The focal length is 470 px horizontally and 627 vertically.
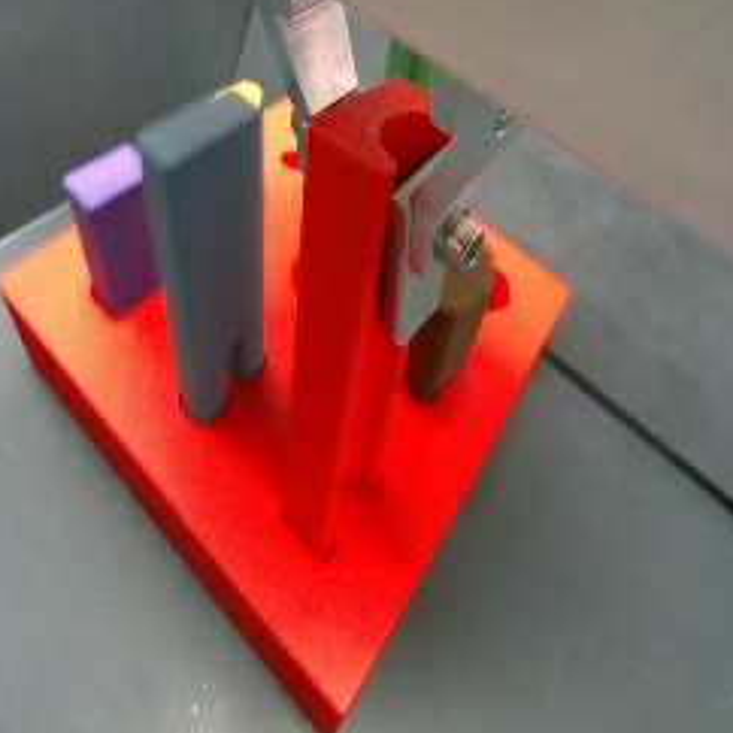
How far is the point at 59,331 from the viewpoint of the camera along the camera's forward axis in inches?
8.68

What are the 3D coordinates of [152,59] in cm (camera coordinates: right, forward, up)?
(-16.5, 35.7, 17.8)

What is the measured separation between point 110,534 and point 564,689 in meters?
0.229

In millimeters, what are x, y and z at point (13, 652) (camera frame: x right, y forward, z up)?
(-153, 198, -93)

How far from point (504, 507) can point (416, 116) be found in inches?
7.72

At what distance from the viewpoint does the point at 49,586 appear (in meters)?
0.212

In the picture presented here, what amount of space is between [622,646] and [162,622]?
22.9cm

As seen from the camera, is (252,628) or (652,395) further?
(652,395)

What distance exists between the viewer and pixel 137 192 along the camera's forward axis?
208 millimetres

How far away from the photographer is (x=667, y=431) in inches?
11.91

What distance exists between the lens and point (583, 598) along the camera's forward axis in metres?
0.253

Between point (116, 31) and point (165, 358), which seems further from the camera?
point (116, 31)

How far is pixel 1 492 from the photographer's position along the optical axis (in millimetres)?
229

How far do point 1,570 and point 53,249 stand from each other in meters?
0.123

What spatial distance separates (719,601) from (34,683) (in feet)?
1.128

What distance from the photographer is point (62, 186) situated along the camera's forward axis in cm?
32.9

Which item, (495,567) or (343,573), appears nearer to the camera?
(343,573)

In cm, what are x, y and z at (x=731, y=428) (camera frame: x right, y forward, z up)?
(22.1, 29.1, -2.8)

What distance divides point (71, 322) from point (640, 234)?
334mm

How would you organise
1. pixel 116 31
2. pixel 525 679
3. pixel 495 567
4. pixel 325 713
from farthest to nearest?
pixel 116 31, pixel 495 567, pixel 525 679, pixel 325 713

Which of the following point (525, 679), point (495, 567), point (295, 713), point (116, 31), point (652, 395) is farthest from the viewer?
point (116, 31)

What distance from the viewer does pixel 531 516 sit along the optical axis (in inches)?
10.73

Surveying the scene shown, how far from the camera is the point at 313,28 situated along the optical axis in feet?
0.393
